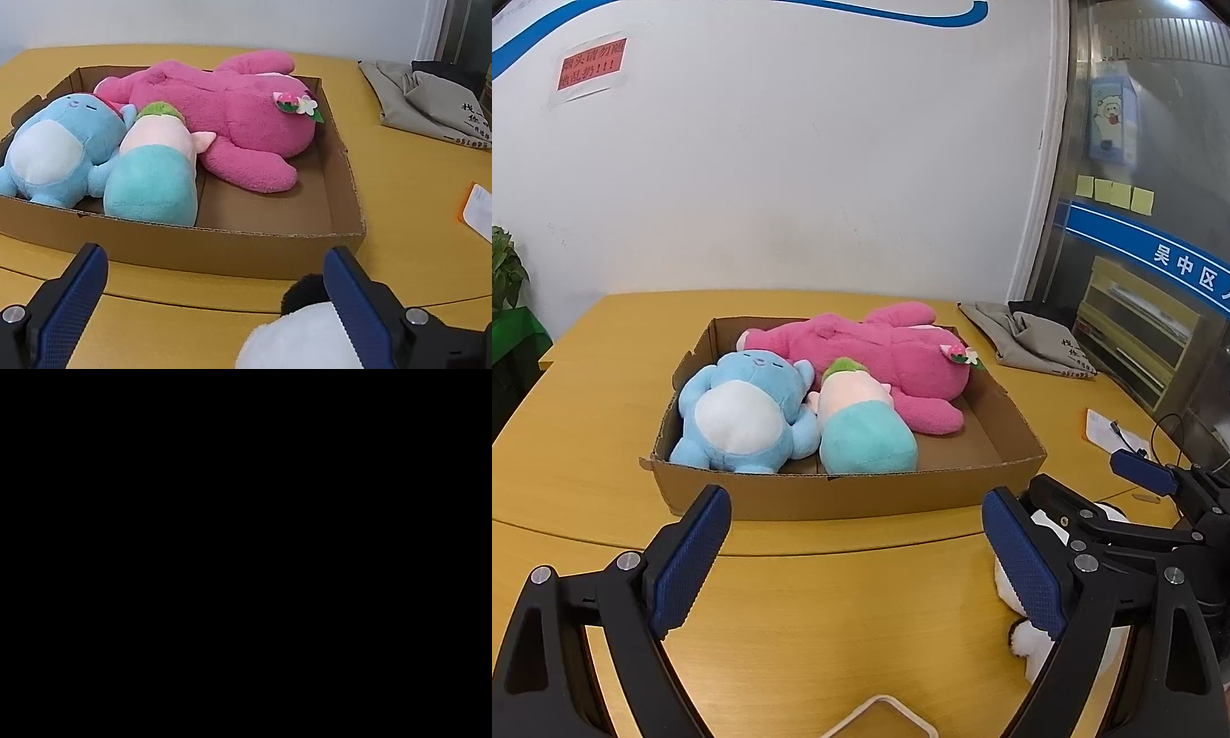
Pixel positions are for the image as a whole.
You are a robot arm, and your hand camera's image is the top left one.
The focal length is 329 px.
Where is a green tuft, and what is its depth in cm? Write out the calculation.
Pixel: (161, 109)
Opposite edges: (143, 108), (181, 113)
Size in pixels = sqrt((181 - 143)^2 + (113 - 108)^2) = 38 px
Real size ≈ 4.8 cm
Distance = focal length * real size / size in pixels = 329 * 4.8 / 38 = 41.6 cm
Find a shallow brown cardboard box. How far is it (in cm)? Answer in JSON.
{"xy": [127, 241], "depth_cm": 30.4}
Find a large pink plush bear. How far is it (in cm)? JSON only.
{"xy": [229, 114], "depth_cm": 43.9}
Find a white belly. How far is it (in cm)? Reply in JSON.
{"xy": [53, 157], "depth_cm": 34.0}
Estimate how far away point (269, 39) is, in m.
0.910
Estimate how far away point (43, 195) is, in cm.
33.6
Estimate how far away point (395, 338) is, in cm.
6.3
